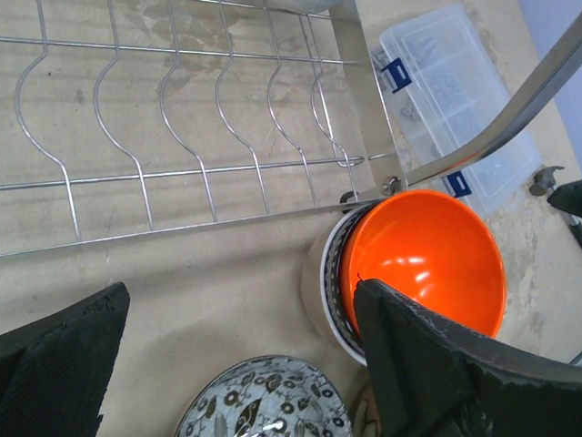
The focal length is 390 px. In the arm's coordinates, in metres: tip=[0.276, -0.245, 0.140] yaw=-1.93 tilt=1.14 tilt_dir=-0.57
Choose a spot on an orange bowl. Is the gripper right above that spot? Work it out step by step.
Orange bowl: pixel (422, 246)
Where the gripper would land: (173, 304)
Offset right in the image ~ 0.155 m
Offset up in the image ~ 0.040 m
Image right, in the arm's axes = (cos(yaw), sin(yaw)) = (cos(-1.93), sin(-1.93)) = (-0.352, -0.936)
Image up, in the arm's axes = (-sin(yaw), cos(yaw)) = (0.936, -0.352)
Move = offset right * image right + offset up * image up = 0.155 * (-0.352, -0.936) + 0.040 * (0.936, -0.352) = (-0.017, -0.159) m
New position = tip + move = (0.276, -0.245) + (-0.017, -0.159) = (0.259, -0.404) m
Distance to move = sqrt((-0.017)**2 + (-0.159)**2) = 0.160 m
Lined up (within 0.02 m)? 0.160 >= 0.02, so no
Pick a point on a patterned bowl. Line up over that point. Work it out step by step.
Patterned bowl: pixel (272, 396)
Where the gripper would land: (173, 304)
Offset right in the image ~ 0.048 m
Offset up in the image ~ -0.053 m
Image right, in the arm's axes = (cos(yaw), sin(yaw)) = (cos(-1.93), sin(-1.93)) = (-0.352, -0.936)
Image up, in the arm's axes = (-sin(yaw), cos(yaw)) = (0.936, -0.352)
Move = offset right * image right + offset up * image up = 0.048 * (-0.352, -0.936) + (-0.053) * (0.936, -0.352) = (-0.067, -0.026) m
New position = tip + move = (0.276, -0.245) + (-0.067, -0.026) = (0.209, -0.271) m
Distance to move = sqrt((-0.067)**2 + (-0.026)**2) = 0.072 m
Lined up to begin with (within 0.02 m)? 0.072 >= 0.02, so no
